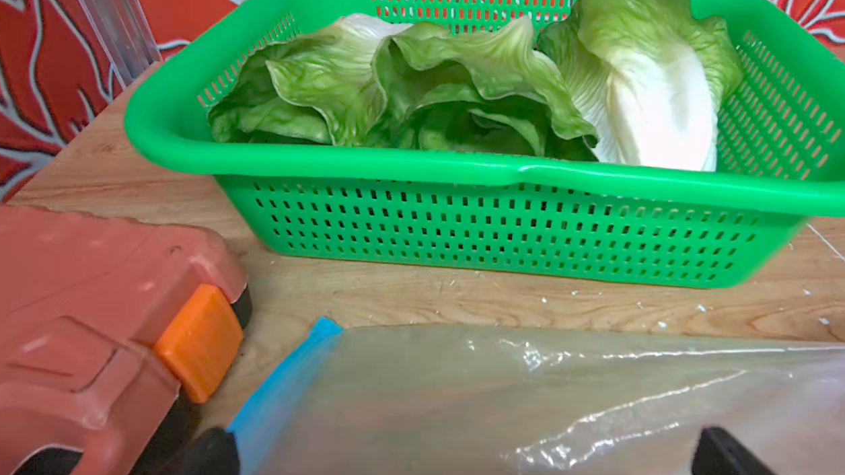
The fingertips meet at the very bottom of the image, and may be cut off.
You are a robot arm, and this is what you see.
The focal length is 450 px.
The side offset from the fingertips to the green basket located at (820, 152) works out to 18.4 cm right.
